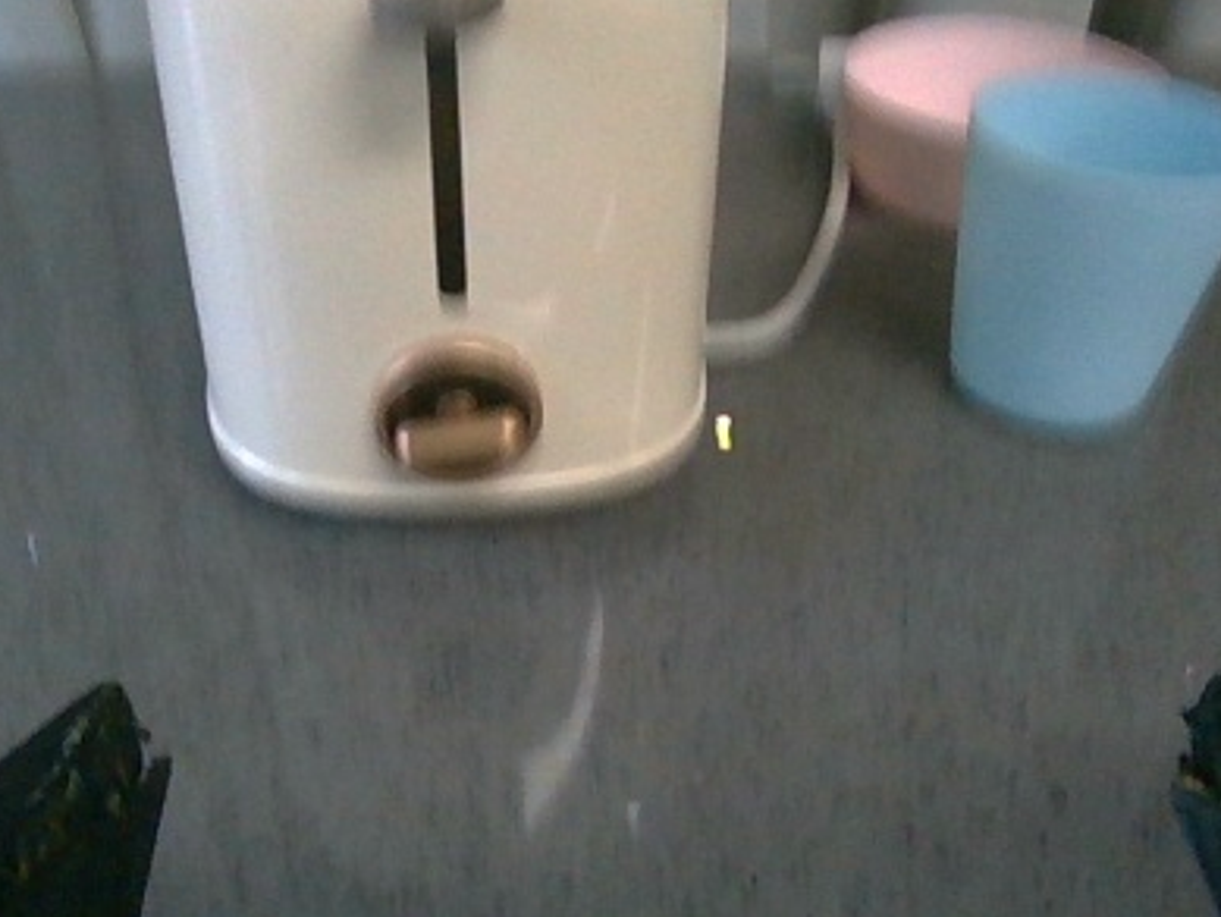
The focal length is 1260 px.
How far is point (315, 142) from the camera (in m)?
0.25
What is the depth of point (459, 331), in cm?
27.3
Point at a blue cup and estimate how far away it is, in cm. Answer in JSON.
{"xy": [1078, 221], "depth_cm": 31.1}
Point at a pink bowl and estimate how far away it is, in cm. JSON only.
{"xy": [889, 58], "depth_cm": 49.1}
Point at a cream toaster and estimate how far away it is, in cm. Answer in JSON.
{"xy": [437, 7], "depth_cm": 21.1}
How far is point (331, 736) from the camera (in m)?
0.27
